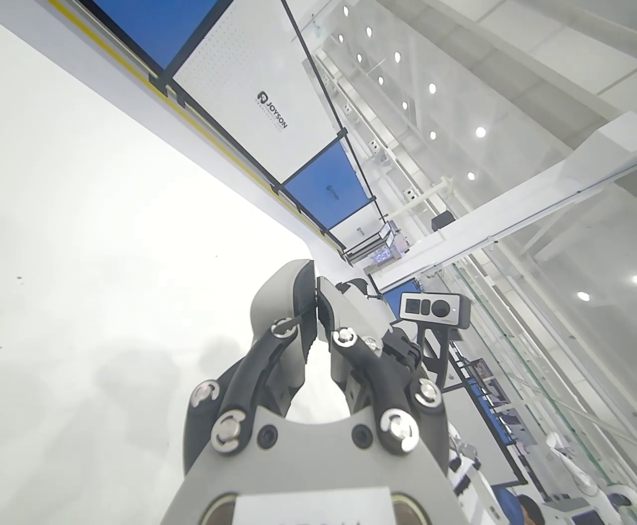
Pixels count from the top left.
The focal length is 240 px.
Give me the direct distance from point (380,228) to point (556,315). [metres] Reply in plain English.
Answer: The actual distance between point (380,228) and point (556,315) is close to 3.15 meters.
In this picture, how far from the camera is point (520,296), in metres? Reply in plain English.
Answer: Looking through the camera, point (520,296) is about 3.78 meters away.
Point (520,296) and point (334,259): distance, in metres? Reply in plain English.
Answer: Taking depth into account, point (520,296) and point (334,259) are 3.34 meters apart.
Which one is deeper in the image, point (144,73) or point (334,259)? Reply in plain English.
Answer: Given point (334,259) and point (144,73), the farther one from the lens is point (334,259).
